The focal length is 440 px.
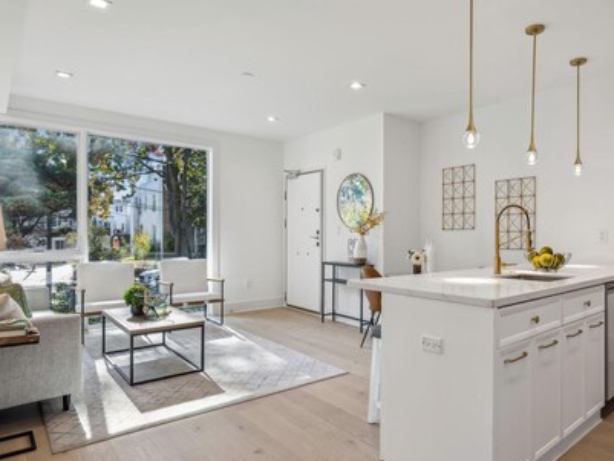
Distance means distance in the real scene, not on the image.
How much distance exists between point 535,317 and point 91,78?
4361mm

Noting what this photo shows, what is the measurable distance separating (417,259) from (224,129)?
130 inches

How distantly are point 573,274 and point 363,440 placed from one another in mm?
1713

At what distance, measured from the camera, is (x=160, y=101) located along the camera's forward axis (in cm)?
514

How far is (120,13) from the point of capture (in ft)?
10.1

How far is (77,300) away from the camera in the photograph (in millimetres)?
5249

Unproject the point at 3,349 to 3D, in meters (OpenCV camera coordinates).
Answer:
(-1.75, 0.71, 2.87)

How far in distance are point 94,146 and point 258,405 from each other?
4063 mm

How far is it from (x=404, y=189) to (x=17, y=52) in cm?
377

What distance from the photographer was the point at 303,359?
4065 millimetres

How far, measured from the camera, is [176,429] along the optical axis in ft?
9.07

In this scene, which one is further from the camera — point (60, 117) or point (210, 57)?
point (60, 117)

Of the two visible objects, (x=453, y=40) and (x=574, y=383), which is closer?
(x=574, y=383)

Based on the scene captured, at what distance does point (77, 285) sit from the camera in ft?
16.9

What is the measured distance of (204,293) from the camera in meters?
5.62

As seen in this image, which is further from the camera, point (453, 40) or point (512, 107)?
point (512, 107)

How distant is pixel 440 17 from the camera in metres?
2.82

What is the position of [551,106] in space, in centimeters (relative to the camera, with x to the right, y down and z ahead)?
(239, -121, 398)

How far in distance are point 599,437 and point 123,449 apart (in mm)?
2688

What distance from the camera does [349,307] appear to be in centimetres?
563

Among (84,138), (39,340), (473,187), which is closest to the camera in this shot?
(39,340)

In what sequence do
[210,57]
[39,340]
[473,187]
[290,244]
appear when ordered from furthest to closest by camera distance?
[290,244] → [473,187] → [210,57] → [39,340]

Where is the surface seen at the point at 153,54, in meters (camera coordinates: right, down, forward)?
(-1.18, -1.40, 3.78)
